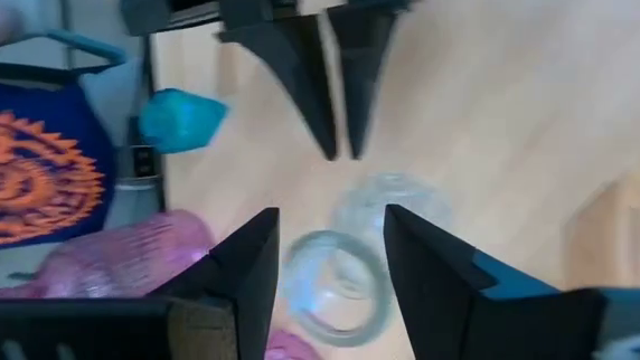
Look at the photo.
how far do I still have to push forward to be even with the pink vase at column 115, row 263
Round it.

9 centimeters.

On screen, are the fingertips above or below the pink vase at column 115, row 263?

Above.

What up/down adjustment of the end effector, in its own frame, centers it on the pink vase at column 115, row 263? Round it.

Down by 8 centimeters.

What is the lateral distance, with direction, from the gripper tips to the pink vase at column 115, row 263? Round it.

Left by 12 centimeters.

